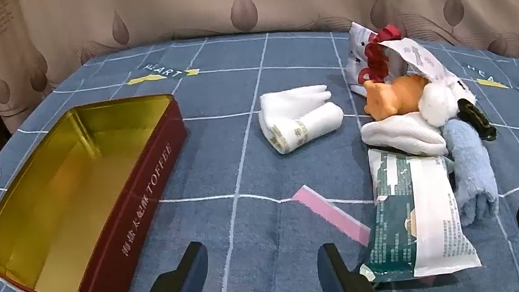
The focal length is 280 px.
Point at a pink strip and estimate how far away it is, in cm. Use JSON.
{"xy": [305, 195], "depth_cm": 23.4}
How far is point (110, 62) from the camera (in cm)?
51.5
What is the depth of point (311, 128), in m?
0.26
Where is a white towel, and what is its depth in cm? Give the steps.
Position in the image: (294, 115)
Edge pixels: (286, 90), (311, 139)
Size in pixels = sqrt((311 - 286)^2 + (139 - 90)^2) = 55 px
Real size ≈ 5.6 cm
Depth = focal length * real size / size in pixels = 280 * 5.6 / 55 = 28.5 cm
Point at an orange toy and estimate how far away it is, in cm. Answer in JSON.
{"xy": [397, 97], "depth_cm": 26.7}
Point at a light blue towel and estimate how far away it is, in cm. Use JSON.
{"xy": [477, 193], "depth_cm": 16.2}
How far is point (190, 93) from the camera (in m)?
0.37
